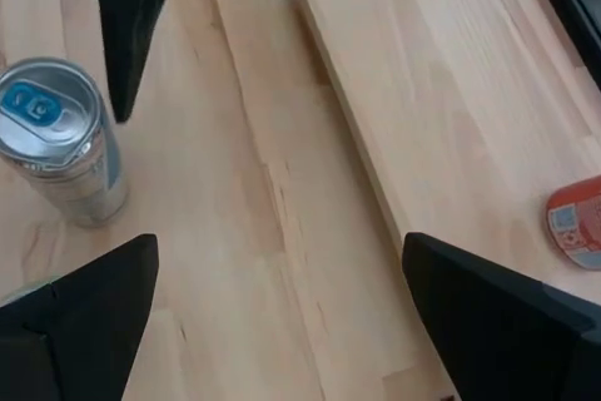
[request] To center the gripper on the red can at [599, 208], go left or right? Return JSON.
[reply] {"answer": "right"}
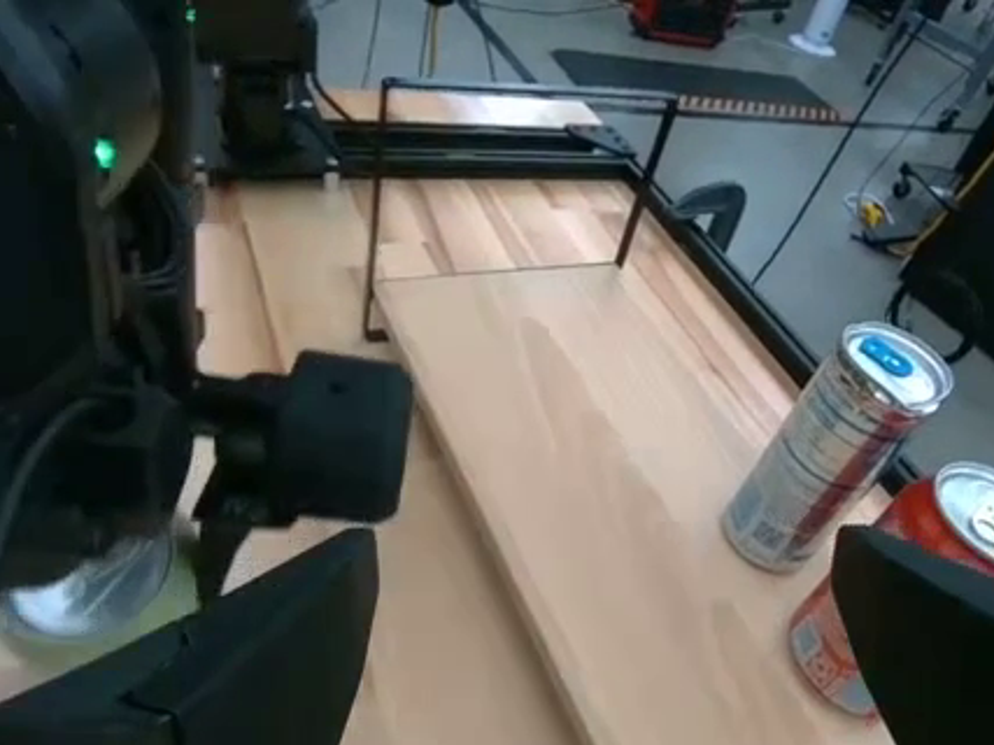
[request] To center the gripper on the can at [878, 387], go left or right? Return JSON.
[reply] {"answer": "right"}
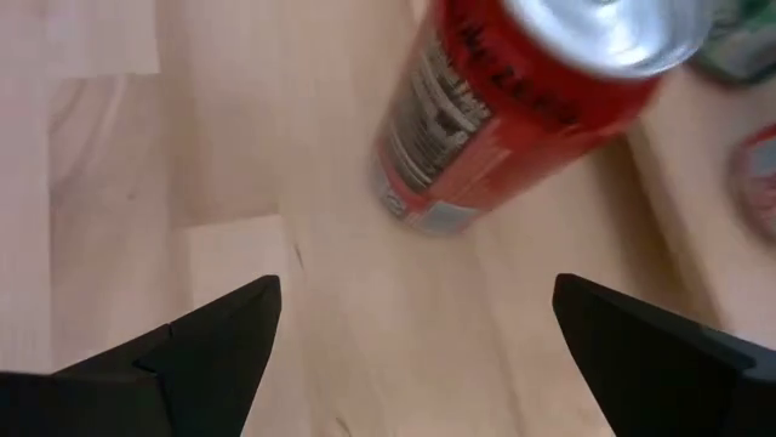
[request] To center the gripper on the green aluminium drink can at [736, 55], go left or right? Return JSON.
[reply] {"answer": "right"}
